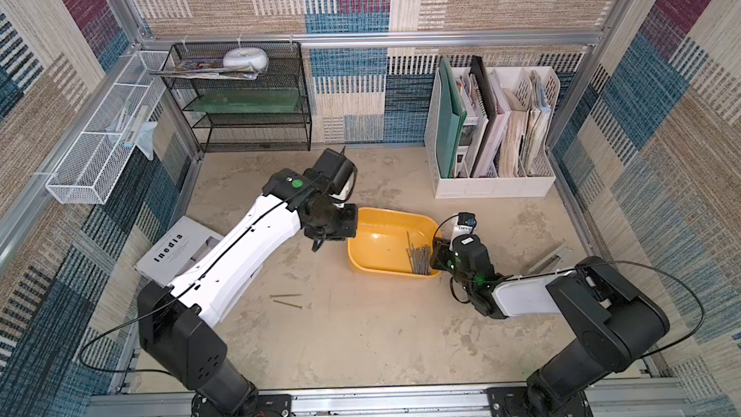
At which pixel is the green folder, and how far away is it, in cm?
(453, 112), 86.3 cm
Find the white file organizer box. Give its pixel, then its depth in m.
(490, 131), 0.905 m
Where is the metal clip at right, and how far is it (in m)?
(561, 258), 0.944 m
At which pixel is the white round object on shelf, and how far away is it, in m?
(246, 57), 0.901 m
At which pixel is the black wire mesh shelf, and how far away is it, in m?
(234, 96), 1.077 m
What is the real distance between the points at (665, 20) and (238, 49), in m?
0.972
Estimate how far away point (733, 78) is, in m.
0.646
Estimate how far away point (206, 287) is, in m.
0.445
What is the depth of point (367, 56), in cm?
101.8
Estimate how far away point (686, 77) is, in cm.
73.9
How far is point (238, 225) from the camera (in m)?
0.501
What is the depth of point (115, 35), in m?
0.876
